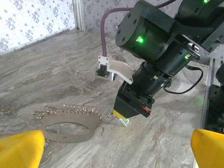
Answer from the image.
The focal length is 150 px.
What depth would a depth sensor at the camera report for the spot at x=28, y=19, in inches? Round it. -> 25 inches.
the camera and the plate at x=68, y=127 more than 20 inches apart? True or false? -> False.
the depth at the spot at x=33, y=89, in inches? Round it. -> 17 inches.
